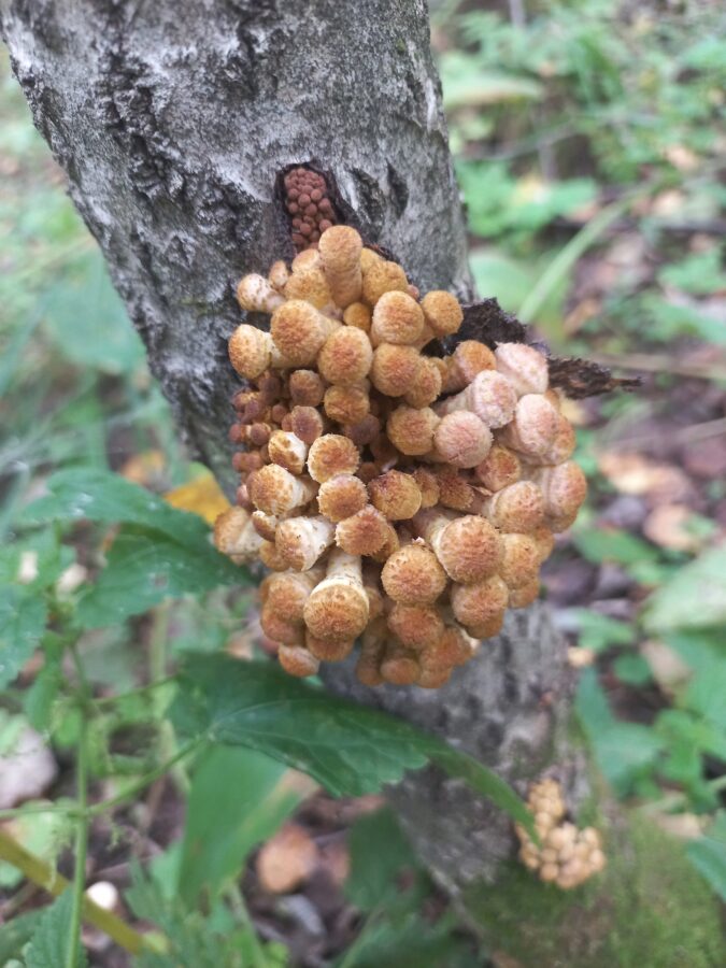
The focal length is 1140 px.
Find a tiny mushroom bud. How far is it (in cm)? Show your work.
Location: (338, 600)
Edges: (330, 641), (346, 553)
Size in the image = √((346 − 330)² + (641 − 553)²) = 89 px
Physical size ≈ 2.0 cm
Depth = focal length × physical size / size in the image = 1140 × 2.0 / 89 = 25.6 cm
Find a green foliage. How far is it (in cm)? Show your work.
Location: (316, 731)
Edges: (181, 686), (523, 806)
Size in the image = √((523 − 181)² + (806 − 686)²) = 362 px
Physical size ≈ 9.7 cm
Depth = focal length × physical size / size in the image = 1140 × 9.7 / 362 = 30.5 cm
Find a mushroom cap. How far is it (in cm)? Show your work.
Location: (413, 575)
Edges: (383, 568), (445, 583)
Size in the image = √((445 − 383)² + (583 − 568)²) = 64 px
Physical size ≈ 1.4 cm
Depth = focal length × physical size / size in the image = 1140 × 1.4 / 64 = 24.9 cm
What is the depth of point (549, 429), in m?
0.27
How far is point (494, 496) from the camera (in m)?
0.27
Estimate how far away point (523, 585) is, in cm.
26.8
